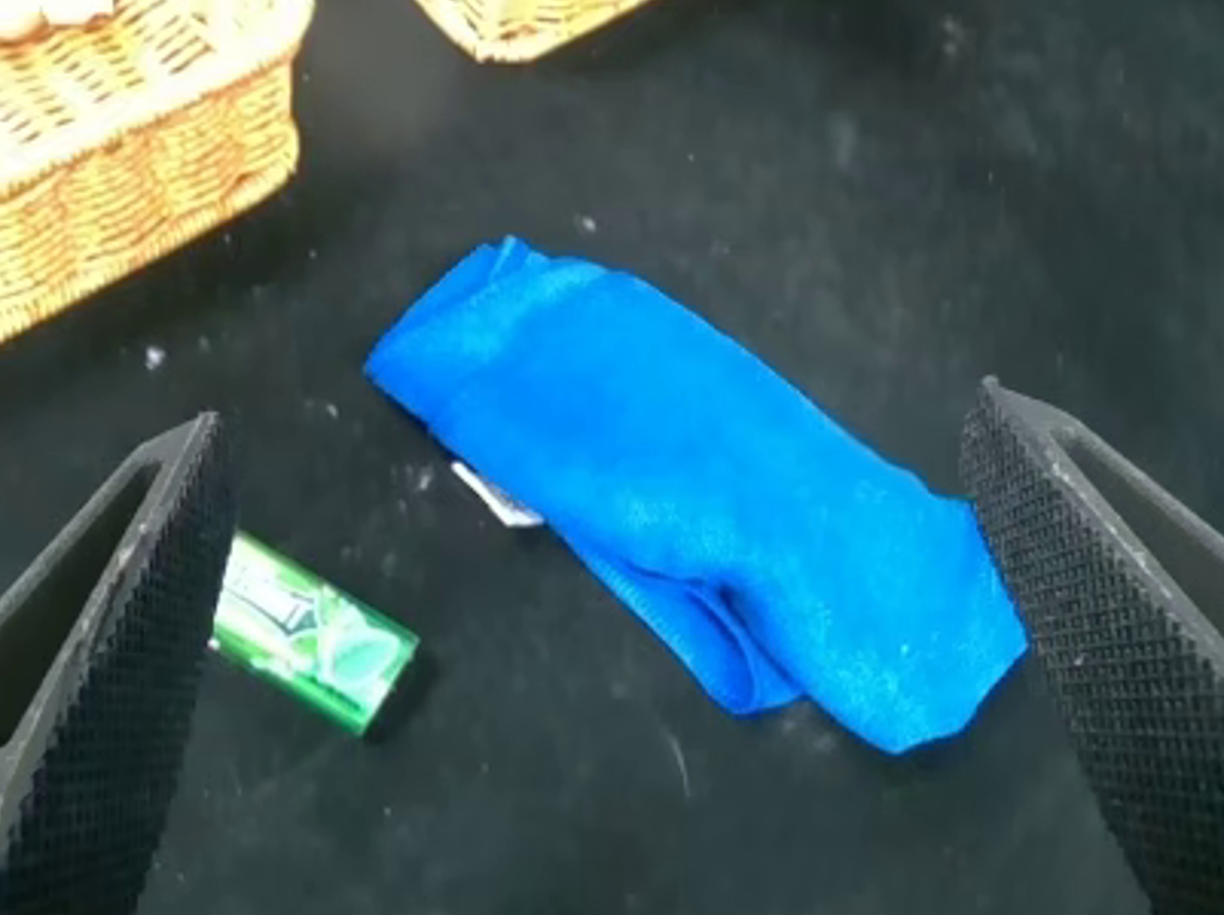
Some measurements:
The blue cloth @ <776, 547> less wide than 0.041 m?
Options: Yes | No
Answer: No
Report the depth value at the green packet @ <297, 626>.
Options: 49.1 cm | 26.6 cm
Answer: 26.6 cm
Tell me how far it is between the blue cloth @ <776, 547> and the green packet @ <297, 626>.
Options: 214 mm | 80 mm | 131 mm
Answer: 131 mm
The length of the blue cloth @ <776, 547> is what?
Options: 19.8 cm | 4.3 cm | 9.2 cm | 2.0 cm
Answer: 19.8 cm
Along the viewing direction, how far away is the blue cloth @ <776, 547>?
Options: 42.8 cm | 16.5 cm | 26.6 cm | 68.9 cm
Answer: 26.6 cm
